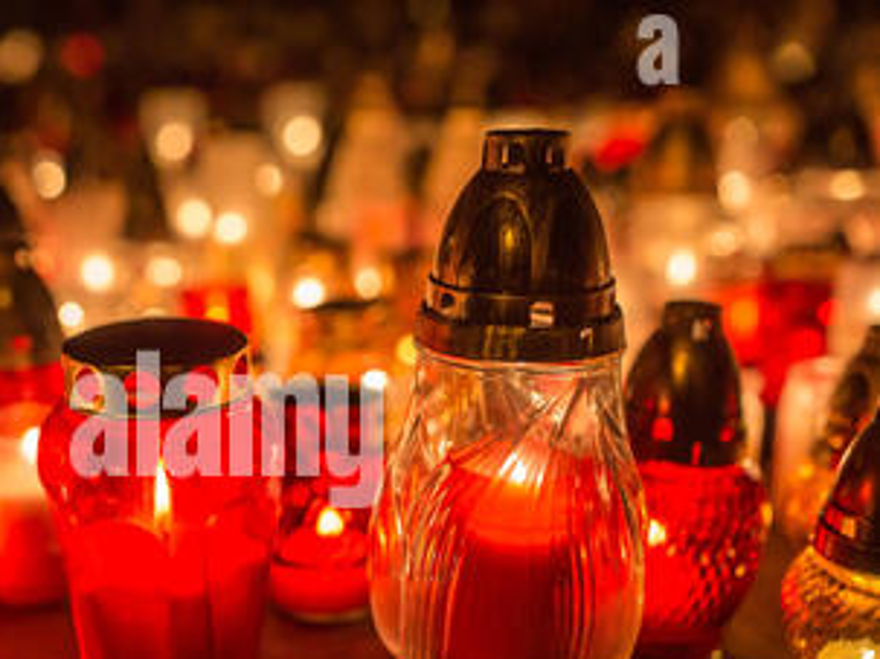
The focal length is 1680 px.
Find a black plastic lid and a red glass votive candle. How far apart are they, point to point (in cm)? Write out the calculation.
Black plastic lid: at (524, 262), depth ≈ 61.1 cm
Red glass votive candle: at (164, 535), depth ≈ 66.8 cm
Difference across the image ≈ 16.7 cm
Depth difference = 66.8 - 61.1 = 5.7 cm
Total distance = sqrt(difference across the image^2 + depth difference^2) = sqrt(16.7^2 + 5.7^2) = 17.6 cm
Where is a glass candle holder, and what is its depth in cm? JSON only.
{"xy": [515, 497], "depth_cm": 64.8}
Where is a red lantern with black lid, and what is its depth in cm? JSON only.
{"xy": [692, 486], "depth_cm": 71.8}
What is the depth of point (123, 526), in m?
0.672
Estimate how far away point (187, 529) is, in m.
0.667
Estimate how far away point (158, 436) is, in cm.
64.3
